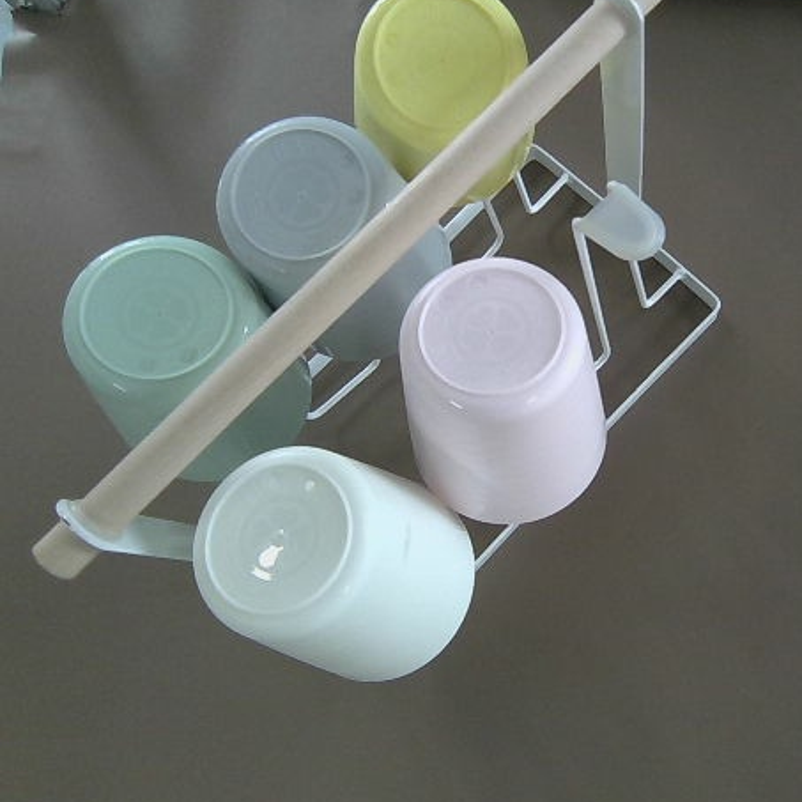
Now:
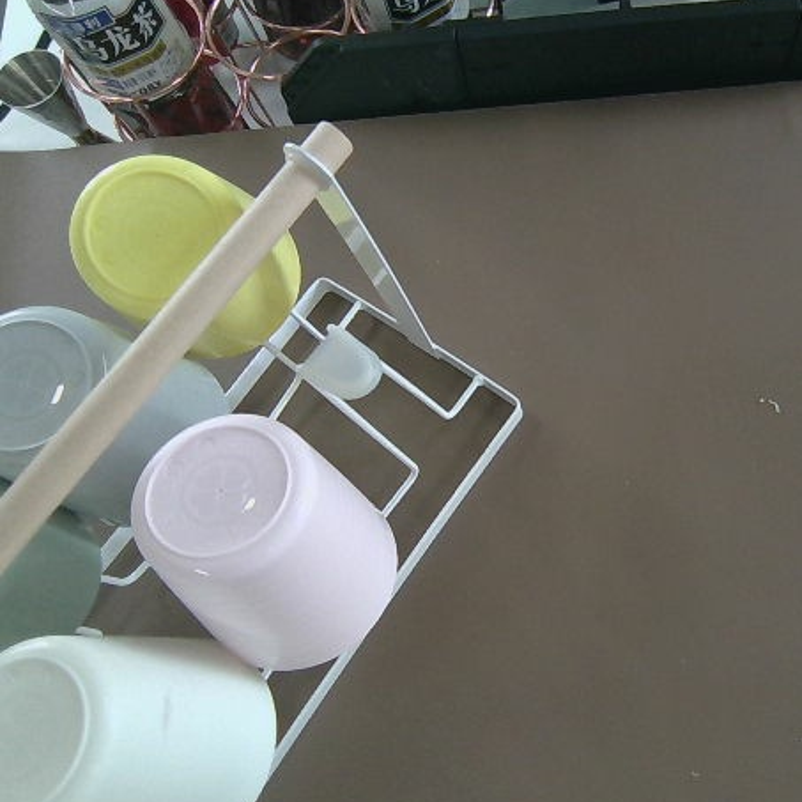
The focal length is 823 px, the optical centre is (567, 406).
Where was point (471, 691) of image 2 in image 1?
[632, 579]
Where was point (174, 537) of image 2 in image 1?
[444, 367]
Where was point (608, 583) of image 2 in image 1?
[782, 498]
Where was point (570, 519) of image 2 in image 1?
[752, 429]
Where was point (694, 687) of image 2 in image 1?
out of view
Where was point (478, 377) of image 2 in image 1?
[680, 271]
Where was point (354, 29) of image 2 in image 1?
out of view
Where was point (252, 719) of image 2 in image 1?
[461, 564]
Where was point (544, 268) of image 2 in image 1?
[758, 168]
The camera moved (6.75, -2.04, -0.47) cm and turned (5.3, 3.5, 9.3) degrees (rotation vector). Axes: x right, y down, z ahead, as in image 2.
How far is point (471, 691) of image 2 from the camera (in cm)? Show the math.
Match in image 1: (632, 579)
Lens distortion: small
Without the rotation = (632, 579) rotated by (-5.3, -3.5, -9.3) degrees = (617, 650)
Disparity in x = 617 - 471 = 146 px
Pixels from centre = 617 - 567 = 50 px
Depth = (focal length × move right - pixels from centre × move ahead) / disparity = (823 × 6.75 - 50 × (-0.47)) / 146 = (5555.25 - (-23.5)) / 146 = 5578.75 / 146 = 38.2 cm
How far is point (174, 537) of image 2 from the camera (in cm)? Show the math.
Match in image 1: (444, 367)
Lens distortion: small
Without the rotation = (444, 367) rotated by (-5.3, -3.5, -9.3) degrees = (394, 468)
Disparity in x = 394 - 174 = 220 px
Pixels from centre = 394 - 567 = -173 px
Depth = (focal length × move right - pixels from centre × move ahead) / disparity = (823 × 6.75 - (-173) × (-0.47)) / 220 = (5555.25 - 81.31) / 220 = 5473.94 / 220 = 24.9 cm
